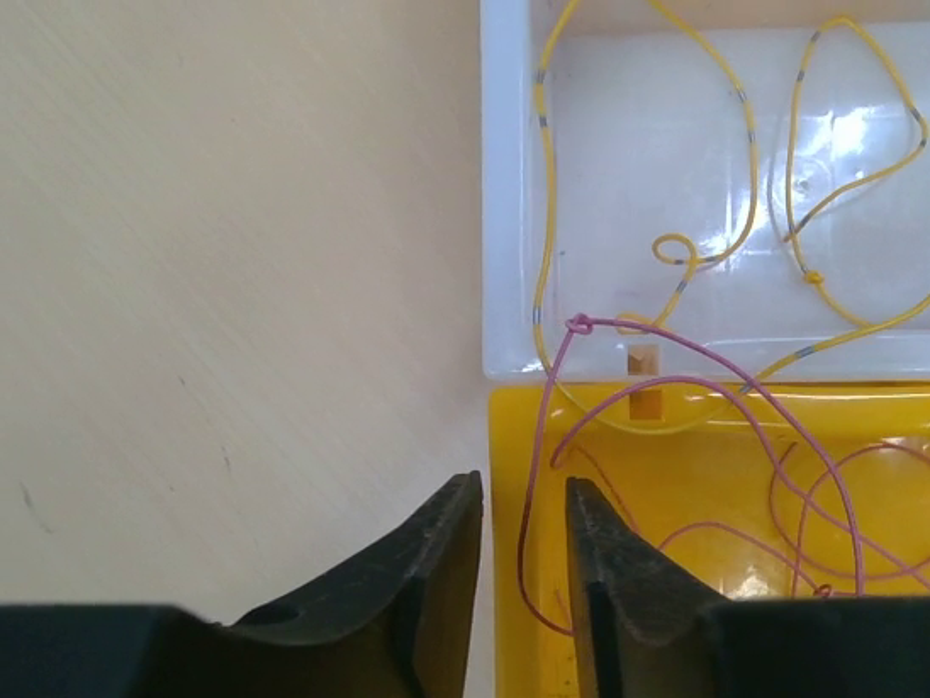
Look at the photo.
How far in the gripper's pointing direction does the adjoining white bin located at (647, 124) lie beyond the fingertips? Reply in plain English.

Moving straight along its axis, the tool tip reaches the level of the adjoining white bin located at (647, 124) after 12.3 centimeters.

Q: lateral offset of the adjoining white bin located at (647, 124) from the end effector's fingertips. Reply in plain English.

The sideways correction needed to align the end effector with the adjoining white bin located at (647, 124) is 3.8 centimeters right.

